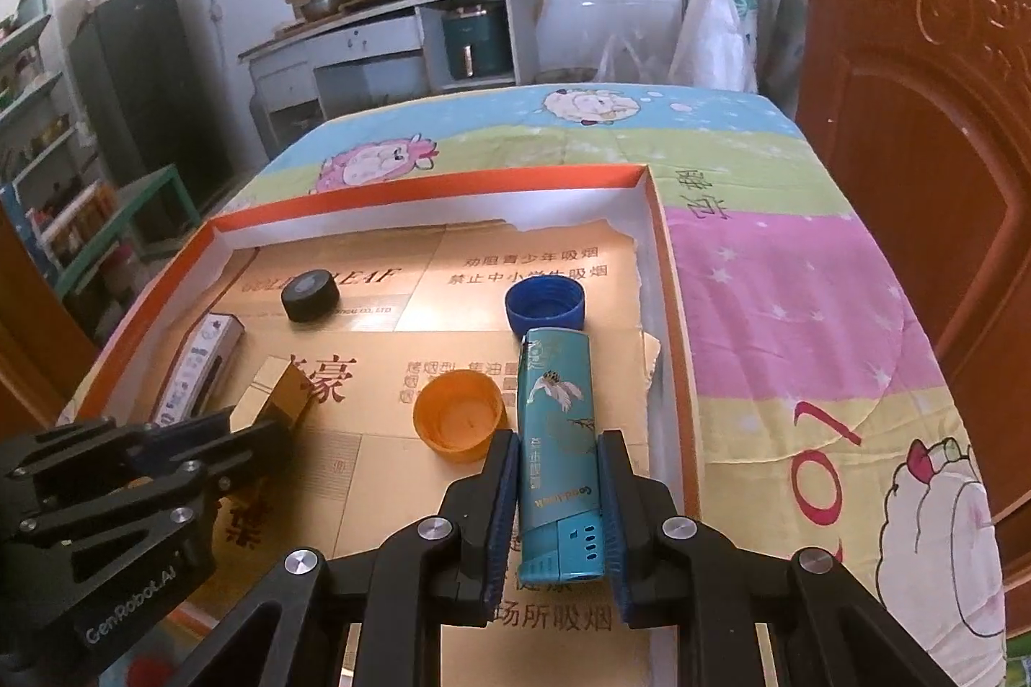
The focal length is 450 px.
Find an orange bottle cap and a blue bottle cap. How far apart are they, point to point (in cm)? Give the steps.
Orange bottle cap: at (457, 411), depth ≈ 14.5 cm
Blue bottle cap: at (546, 303), depth ≈ 17.5 cm
Gap in the image plane ≈ 4.7 cm
Depth gap = 17.5 - 14.5 = 3.0 cm
Distance = √(gap in the image plane² + depth gap²) = √(4.7² + 3.0²) = 5.6 cm
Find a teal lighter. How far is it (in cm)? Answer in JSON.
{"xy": [558, 433], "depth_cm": 11.8}
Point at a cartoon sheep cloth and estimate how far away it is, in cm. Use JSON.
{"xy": [786, 296], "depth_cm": 18.8}
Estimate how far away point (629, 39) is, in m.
1.005
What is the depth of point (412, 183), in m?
0.221
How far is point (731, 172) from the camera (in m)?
0.270
